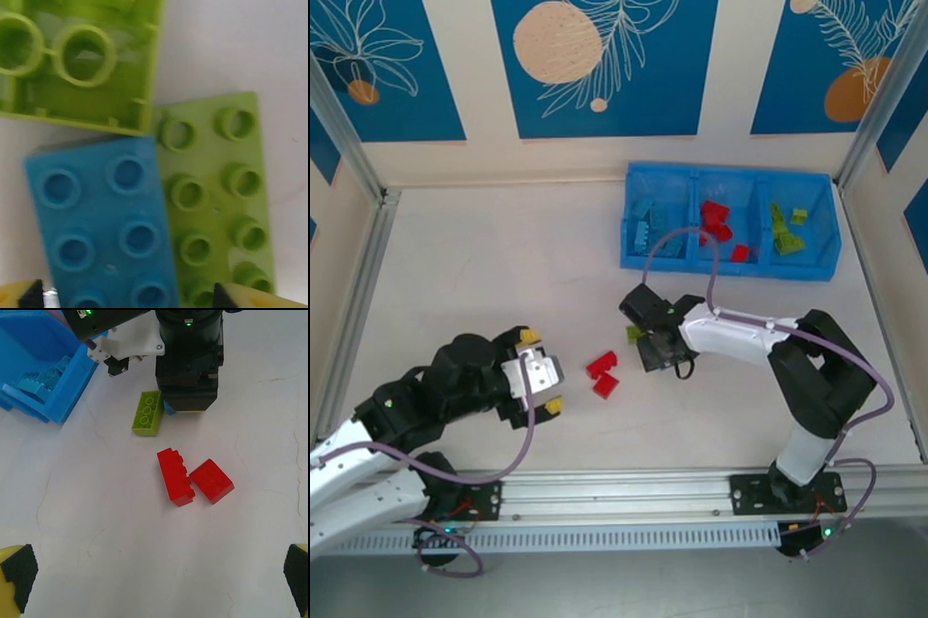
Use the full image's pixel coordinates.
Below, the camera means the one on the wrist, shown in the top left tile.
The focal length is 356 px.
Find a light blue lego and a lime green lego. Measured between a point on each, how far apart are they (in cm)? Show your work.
Light blue lego: pixel (108, 255), depth: about 8.7 cm
Lime green lego: pixel (216, 200), depth: about 9.9 cm
Gap in the image plane: about 3.2 cm
Depth gap = 9.9 - 8.7 = 1.2 cm
Straight-line distance = sqrt(gap in the image plane^2 + depth gap^2) = sqrt(3.2^2 + 1.2^2) = 3.4 cm
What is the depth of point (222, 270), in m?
0.102
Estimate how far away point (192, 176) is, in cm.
9.7
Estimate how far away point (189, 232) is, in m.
0.098
